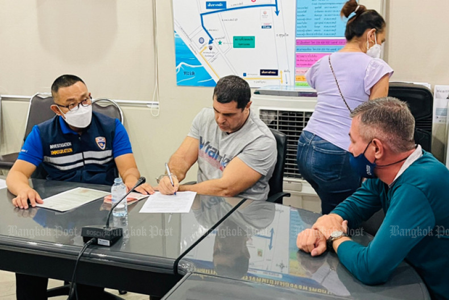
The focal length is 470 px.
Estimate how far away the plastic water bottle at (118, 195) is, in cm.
200.2
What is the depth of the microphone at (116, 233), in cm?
161.0
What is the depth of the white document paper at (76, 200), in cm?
208.2
